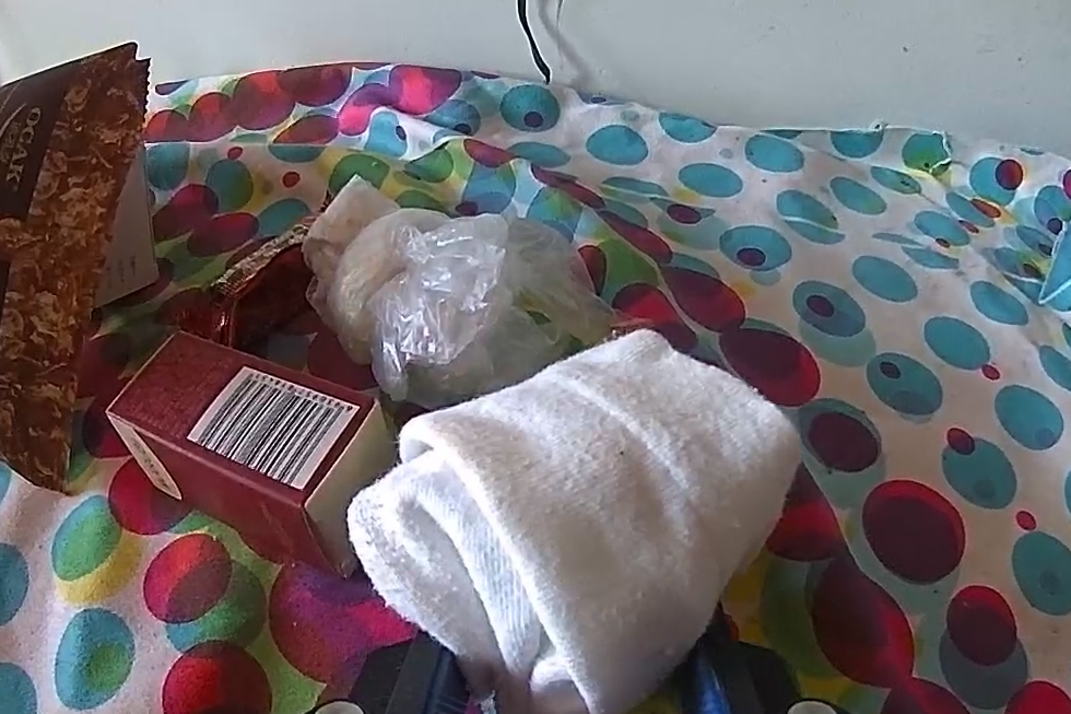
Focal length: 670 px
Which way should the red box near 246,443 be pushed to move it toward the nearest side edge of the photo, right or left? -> left
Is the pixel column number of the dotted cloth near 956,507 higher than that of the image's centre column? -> yes
